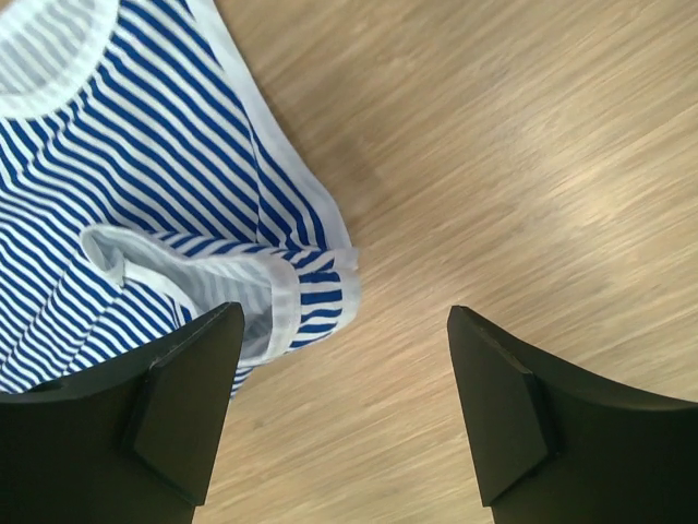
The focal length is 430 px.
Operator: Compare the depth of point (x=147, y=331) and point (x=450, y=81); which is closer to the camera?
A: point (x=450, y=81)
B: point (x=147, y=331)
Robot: A: point (x=450, y=81)
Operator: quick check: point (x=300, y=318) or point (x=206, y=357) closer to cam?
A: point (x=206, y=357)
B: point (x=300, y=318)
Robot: A: point (x=206, y=357)
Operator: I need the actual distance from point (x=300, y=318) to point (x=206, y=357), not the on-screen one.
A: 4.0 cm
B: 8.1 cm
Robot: B: 8.1 cm
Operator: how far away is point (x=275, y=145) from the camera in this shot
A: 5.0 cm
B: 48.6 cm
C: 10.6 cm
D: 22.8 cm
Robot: D: 22.8 cm
